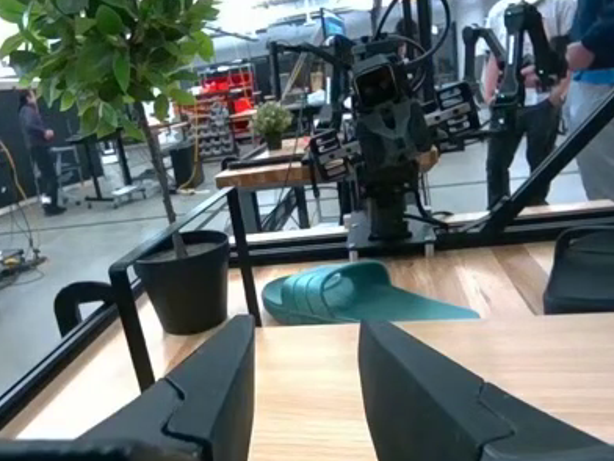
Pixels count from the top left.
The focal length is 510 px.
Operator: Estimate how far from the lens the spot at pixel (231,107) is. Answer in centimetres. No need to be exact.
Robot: About 476 centimetres.
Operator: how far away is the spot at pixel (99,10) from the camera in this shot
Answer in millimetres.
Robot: About 437 millimetres.
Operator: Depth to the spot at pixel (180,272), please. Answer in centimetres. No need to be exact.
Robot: About 56 centimetres.
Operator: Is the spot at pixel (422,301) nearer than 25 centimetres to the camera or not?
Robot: No.
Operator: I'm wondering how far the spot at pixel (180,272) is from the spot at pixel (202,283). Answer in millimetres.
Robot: About 31 millimetres.
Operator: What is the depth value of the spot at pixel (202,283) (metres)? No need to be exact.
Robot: About 0.57 metres.
